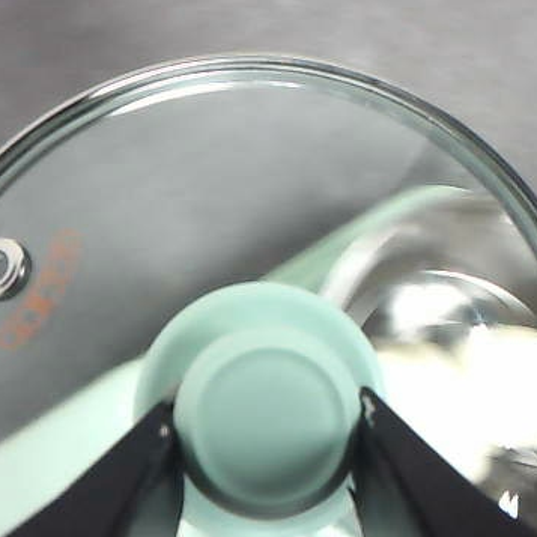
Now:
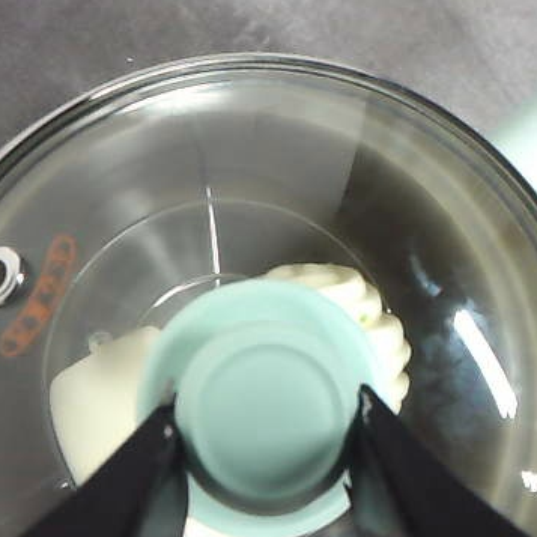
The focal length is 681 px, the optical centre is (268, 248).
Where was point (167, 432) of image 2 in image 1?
on the gripper
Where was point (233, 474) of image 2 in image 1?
moved
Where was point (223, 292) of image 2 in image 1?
moved
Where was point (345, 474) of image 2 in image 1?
moved
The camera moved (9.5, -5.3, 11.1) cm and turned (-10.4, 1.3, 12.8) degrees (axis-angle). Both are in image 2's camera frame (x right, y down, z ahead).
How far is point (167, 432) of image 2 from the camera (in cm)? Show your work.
Match in image 1: it moves with the camera, so can't triangulate
Estimated depth ≈ 10.3 cm
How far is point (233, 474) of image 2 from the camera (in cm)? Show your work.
Match in image 1: it moved, so can't triangulate
Estimated depth ≈ 10.3 cm
